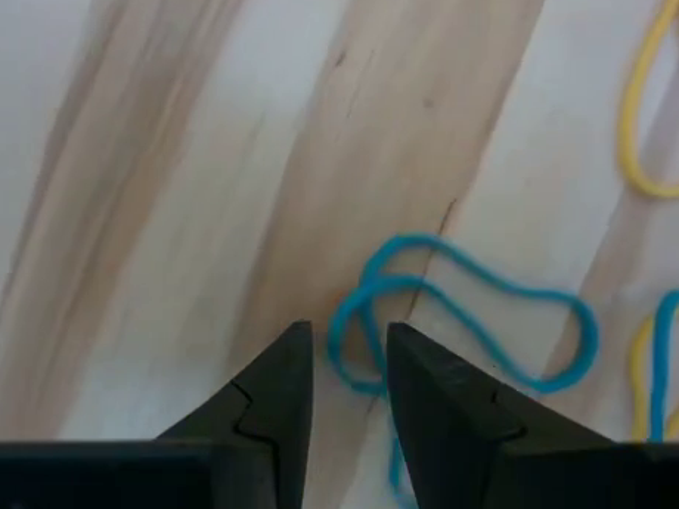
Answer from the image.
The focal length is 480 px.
Which lies at the greater depth: the point at column 47, row 323 or the point at column 514, row 279?
the point at column 514, row 279
Based on this photo, what's the distance between the point at column 47, row 323 and the point at column 397, row 461?
8.9 centimeters
4 centimeters — is the point at column 303, row 64 closer than that to the camera? Write 1 for yes and 0 for no.
0
How far away does the point at column 397, row 461 sit from the point where this was shot?
12.3 centimeters
Depth of the point at column 40, row 382 from the viewer?
9.2 centimeters
